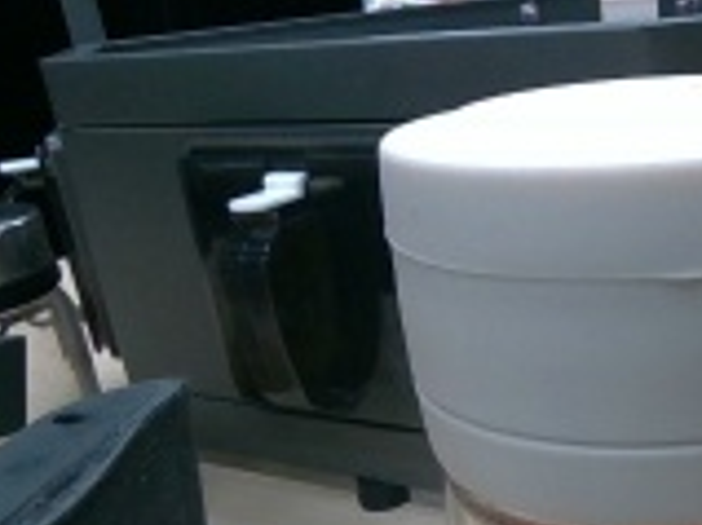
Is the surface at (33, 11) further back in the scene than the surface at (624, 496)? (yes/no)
yes

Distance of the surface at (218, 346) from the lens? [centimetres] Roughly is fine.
35 centimeters

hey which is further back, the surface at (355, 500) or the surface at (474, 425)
the surface at (355, 500)

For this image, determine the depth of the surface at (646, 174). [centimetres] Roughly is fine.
8 centimeters

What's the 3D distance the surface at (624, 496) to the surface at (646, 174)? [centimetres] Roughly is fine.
3 centimeters

